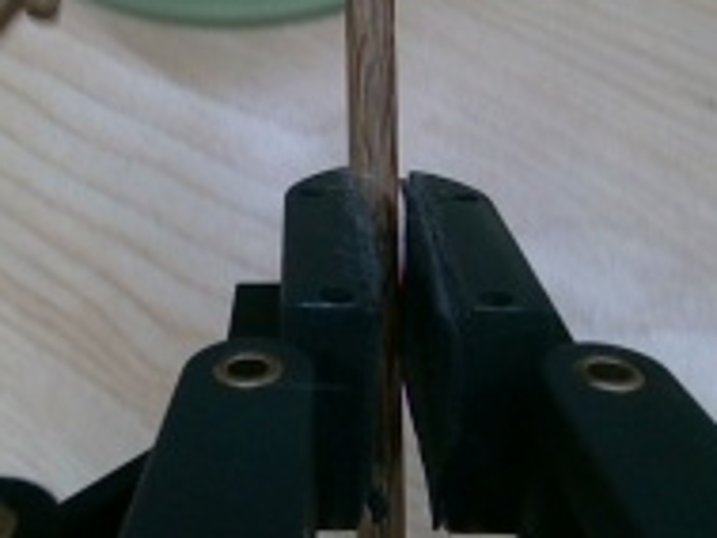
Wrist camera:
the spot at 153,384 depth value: 16.8 centimetres
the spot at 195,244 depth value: 17.8 centimetres
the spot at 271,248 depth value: 17.8 centimetres
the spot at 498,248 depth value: 9.2 centimetres
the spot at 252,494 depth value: 6.0 centimetres
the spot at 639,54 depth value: 19.8 centimetres
